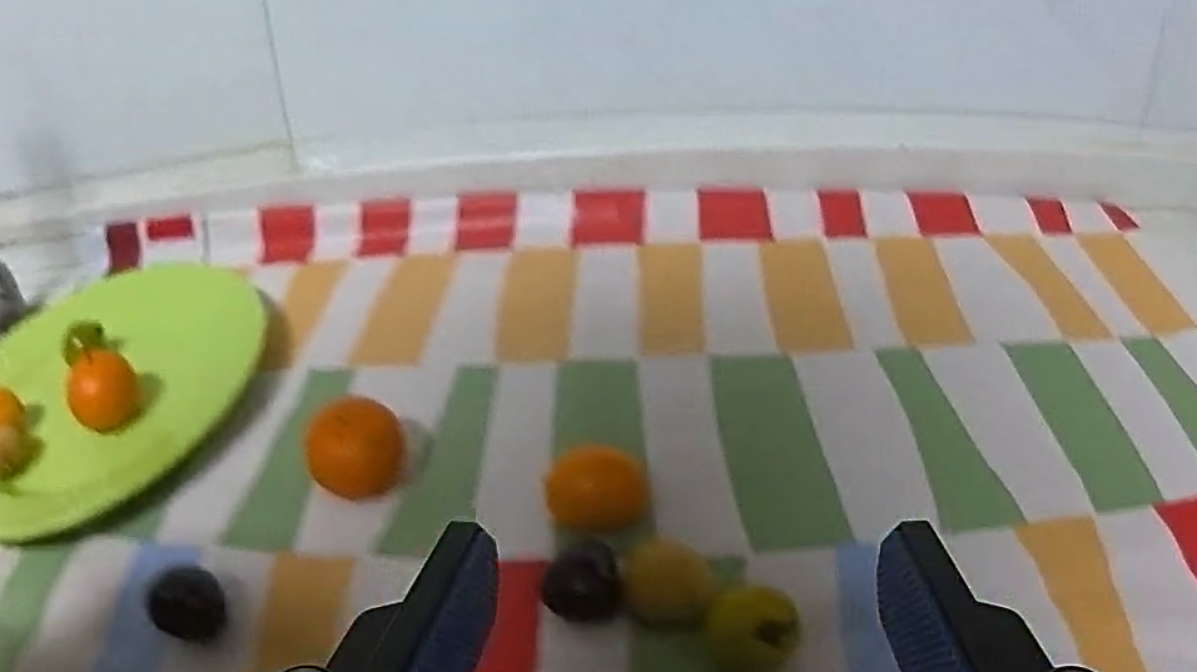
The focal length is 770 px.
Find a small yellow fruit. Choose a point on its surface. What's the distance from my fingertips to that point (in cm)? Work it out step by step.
Where the fingertips would meet: pixel (694, 541), depth ≈ 12.9 cm
Small yellow fruit: pixel (665, 582), depth ≈ 23.0 cm
Ahead = object depth - fingertip depth = 23.0 - 12.9 = 10.1 cm
Right of the fingertips ≈ -0.8 cm
Down from the fingertips ≈ 4.2 cm
Total distance = √(ahead² + right² + down²) = √(10.1² + (-0.8)² + 4.2²) = 11.0 cm
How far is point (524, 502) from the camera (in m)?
0.282
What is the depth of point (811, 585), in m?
0.251
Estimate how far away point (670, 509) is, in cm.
28.0
